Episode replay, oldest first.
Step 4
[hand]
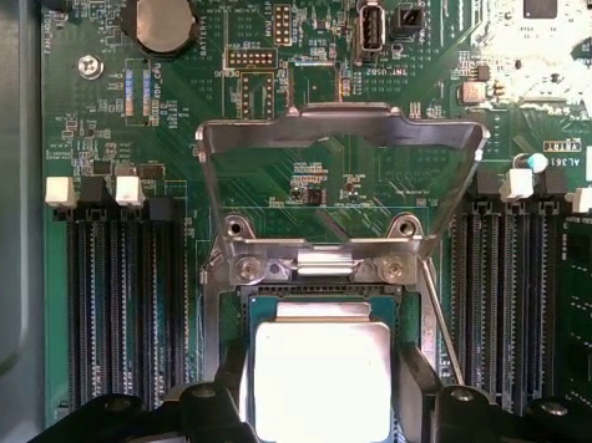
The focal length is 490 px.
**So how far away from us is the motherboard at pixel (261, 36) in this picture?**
16 cm

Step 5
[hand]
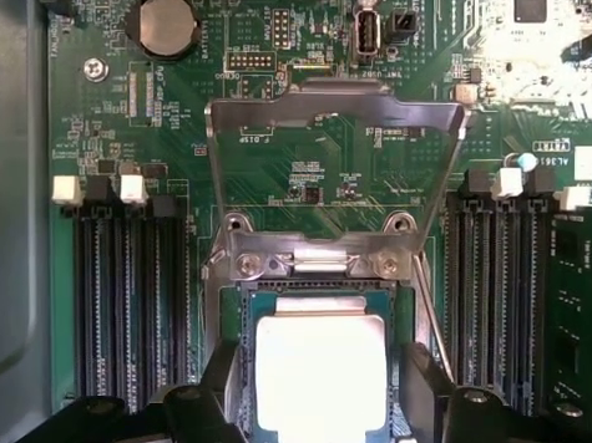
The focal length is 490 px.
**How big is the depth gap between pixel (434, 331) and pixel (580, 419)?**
7 cm

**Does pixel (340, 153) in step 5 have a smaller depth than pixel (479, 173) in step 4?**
no

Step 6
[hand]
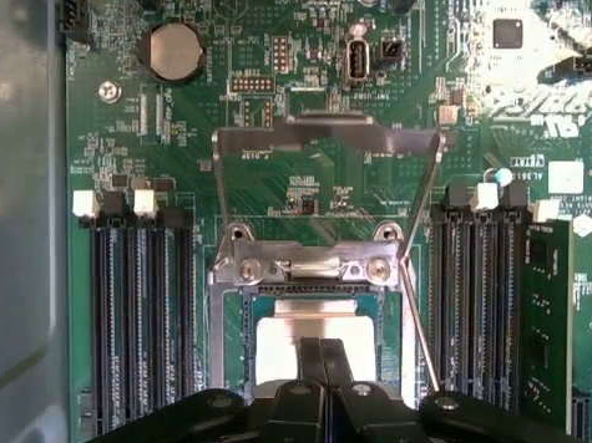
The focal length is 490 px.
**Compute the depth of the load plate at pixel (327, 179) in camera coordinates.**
18 cm

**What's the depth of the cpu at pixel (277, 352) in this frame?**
18 cm

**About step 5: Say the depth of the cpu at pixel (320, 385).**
16 cm

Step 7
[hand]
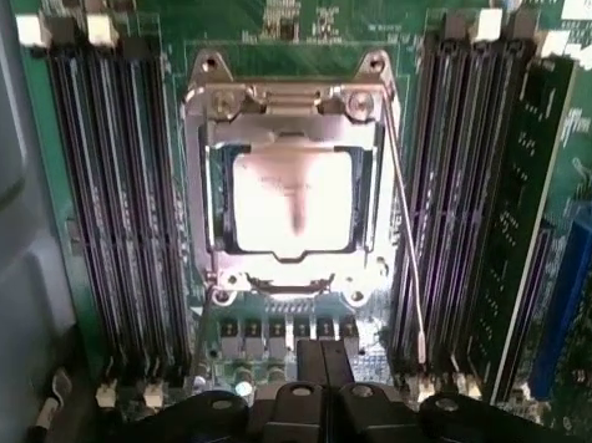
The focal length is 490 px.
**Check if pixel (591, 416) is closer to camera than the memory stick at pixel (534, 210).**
no

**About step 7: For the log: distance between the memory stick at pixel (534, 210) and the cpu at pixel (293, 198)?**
8 cm

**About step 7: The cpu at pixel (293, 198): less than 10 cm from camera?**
no

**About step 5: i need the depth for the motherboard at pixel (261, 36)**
16 cm

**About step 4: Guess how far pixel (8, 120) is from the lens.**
14 cm

